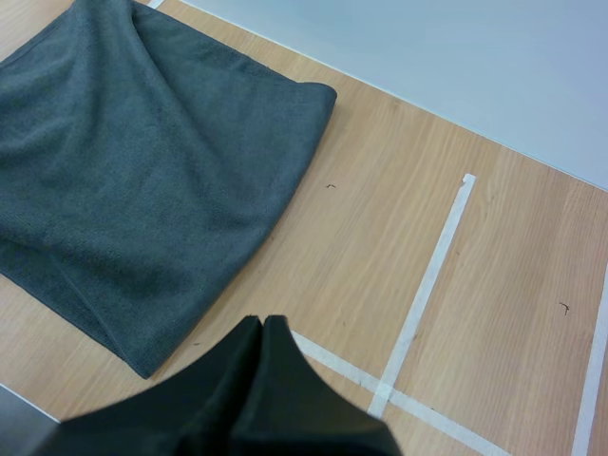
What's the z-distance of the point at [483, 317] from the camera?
344 mm
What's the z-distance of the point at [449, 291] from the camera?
352 mm
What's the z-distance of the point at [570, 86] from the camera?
452 mm
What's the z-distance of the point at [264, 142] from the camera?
398 mm
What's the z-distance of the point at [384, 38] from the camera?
467 mm
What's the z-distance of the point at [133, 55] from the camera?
433 mm
